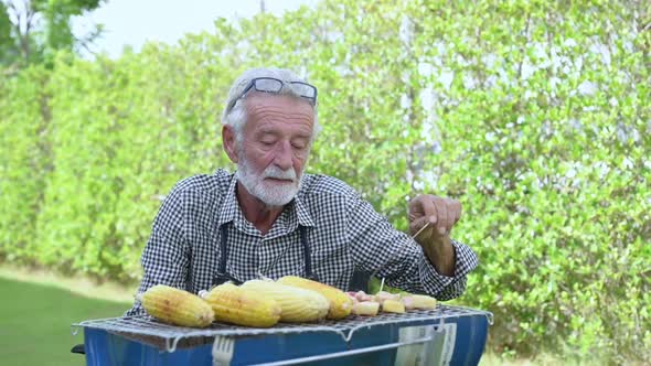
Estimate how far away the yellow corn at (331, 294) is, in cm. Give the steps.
Edges: (286, 276), (344, 318)
Actual size ≈ 16.7 cm
Apparent size = sqrt((344 - 286)^2 + (318 - 276)^2) = 72 px
Focal length ≈ 980 px
Distance from the camera = focal length * actual size / apparent size = 980 * 16.7 / 72 = 227.3 cm
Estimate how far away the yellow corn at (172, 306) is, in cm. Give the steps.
Edges: (140, 297), (214, 317)
Actual size ≈ 16.7 cm
Apparent size = sqrt((214 - 140)^2 + (317 - 297)^2) = 77 px
Distance from the camera = focal length * actual size / apparent size = 980 * 16.7 / 77 = 212.5 cm
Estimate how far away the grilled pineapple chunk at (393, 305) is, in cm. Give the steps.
Edges: (381, 305), (405, 307)
Actual size ≈ 5.9 cm
Apparent size = sqrt((405 - 381)^2 + (307 - 305)^2) = 24 px
Distance from the camera = focal length * actual size / apparent size = 980 * 5.9 / 24 = 240.9 cm
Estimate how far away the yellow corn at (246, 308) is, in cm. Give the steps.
Edges: (202, 297), (280, 314)
Actual size ≈ 17.1 cm
Apparent size = sqrt((280 - 202)^2 + (314 - 297)^2) = 80 px
Distance from the camera = focal length * actual size / apparent size = 980 * 17.1 / 80 = 209.5 cm
